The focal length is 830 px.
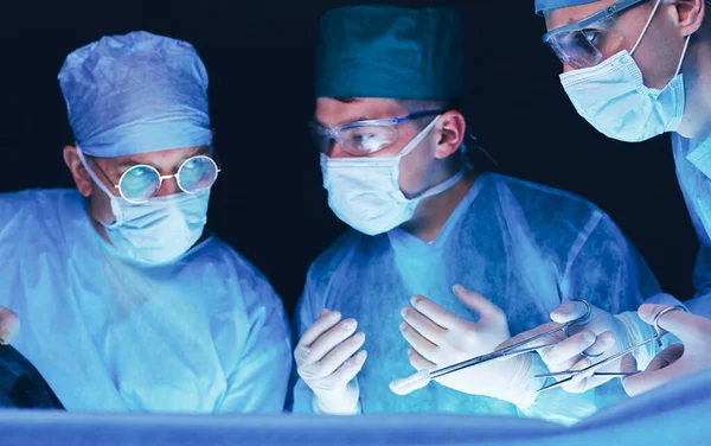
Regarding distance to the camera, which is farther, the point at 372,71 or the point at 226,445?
the point at 372,71

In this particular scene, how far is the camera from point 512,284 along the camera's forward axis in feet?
7.18

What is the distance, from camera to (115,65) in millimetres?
2268

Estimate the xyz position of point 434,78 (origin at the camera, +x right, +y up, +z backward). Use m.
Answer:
(0.22, 0.40, -2.30)

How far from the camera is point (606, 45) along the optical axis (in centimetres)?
175

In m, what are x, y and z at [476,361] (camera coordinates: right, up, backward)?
(0.24, -0.28, -1.66)

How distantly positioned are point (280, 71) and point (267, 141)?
232 millimetres

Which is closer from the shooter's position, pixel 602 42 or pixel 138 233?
pixel 602 42

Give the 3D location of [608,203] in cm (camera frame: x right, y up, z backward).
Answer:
(78, 6, -256)

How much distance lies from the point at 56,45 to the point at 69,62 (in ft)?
1.37

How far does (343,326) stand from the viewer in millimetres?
2016

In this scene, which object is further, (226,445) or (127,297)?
(127,297)

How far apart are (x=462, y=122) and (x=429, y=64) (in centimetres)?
19

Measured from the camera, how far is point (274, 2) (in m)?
2.71

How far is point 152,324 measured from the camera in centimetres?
230

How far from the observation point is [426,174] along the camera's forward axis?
2.28 meters

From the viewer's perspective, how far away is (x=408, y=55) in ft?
7.51

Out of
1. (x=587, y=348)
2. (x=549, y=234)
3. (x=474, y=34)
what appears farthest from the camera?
(x=474, y=34)

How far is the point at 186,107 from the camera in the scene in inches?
89.9

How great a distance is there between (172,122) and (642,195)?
4.64 ft

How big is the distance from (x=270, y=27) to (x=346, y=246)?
791mm

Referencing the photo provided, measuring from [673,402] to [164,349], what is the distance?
1.71 m

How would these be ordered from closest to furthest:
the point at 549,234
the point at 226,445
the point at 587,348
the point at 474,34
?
the point at 226,445
the point at 587,348
the point at 549,234
the point at 474,34
